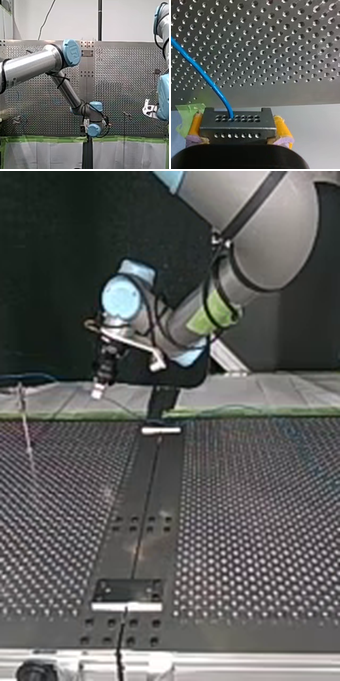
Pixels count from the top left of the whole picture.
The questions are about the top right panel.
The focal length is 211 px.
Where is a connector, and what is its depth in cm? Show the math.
Location: (236, 122)
Opposite edges: (200, 125), (275, 125)
Span in the image = 275 - 200 = 75 px
Physical span: about 4.1 cm
Depth = focal length * physical span / span in the image = 211 * 4.1 / 75 = 11.5 cm
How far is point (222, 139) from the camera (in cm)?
11.5
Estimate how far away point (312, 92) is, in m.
0.398
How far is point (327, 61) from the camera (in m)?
0.344
